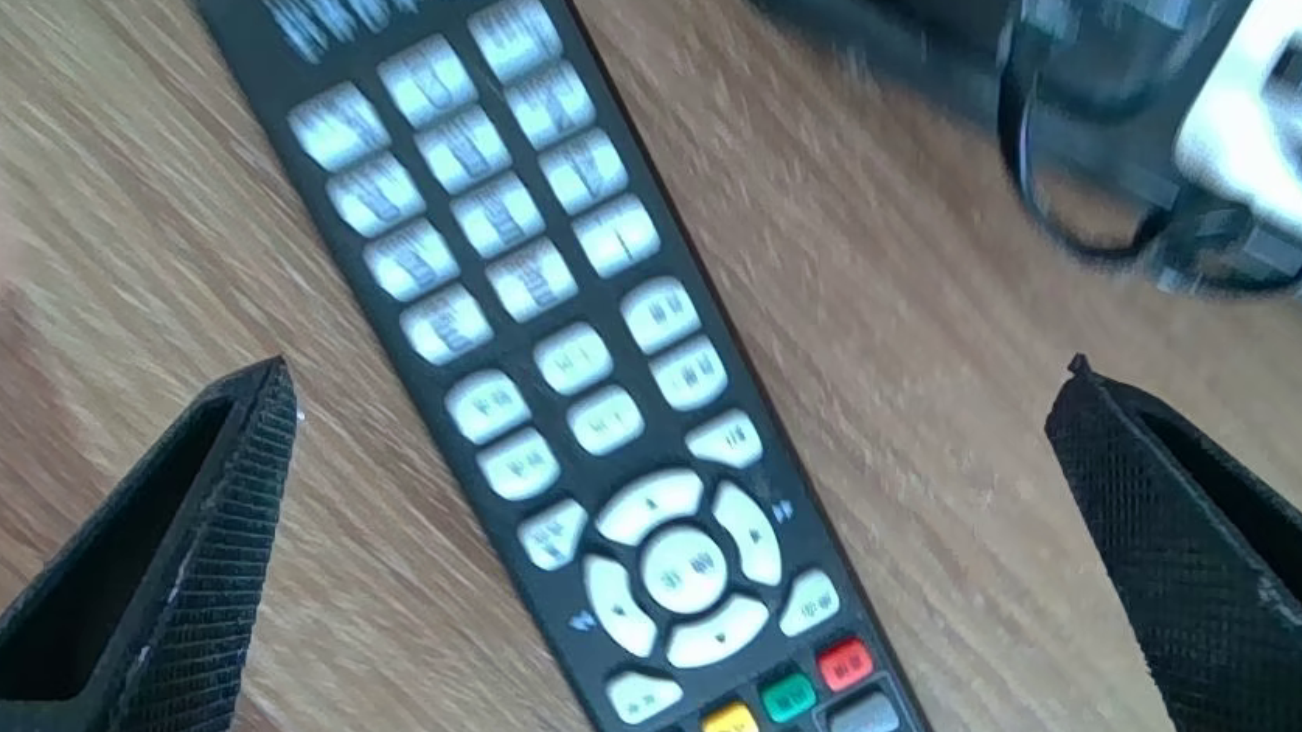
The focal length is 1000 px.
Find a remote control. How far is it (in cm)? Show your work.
Position in the image: (404, 44)
Opposite edges: (463, 487), (739, 345)
Size in the image = √((739 − 463)² + (487 − 345)²) = 310 px
True size ≈ 4.9 cm
Depth = focal length × true size / size in the image = 1000 × 4.9 / 310 = 15.8 cm
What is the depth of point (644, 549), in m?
0.16
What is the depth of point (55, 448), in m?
0.26
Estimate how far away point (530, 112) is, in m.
0.15
